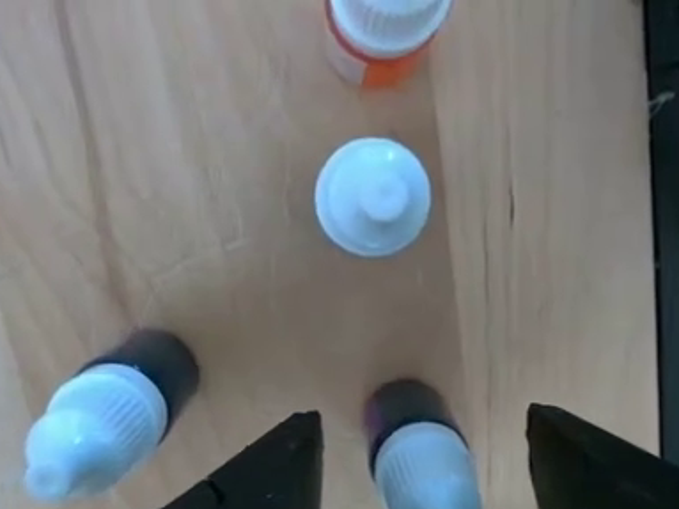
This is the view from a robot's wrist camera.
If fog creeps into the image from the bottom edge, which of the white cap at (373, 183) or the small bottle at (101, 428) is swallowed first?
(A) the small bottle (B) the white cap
(A) the small bottle
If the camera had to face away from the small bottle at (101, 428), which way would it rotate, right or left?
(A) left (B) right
(B) right
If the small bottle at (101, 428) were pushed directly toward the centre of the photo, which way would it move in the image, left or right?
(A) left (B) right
(B) right
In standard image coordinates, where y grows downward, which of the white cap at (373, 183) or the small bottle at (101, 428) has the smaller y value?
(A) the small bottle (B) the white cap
(B) the white cap
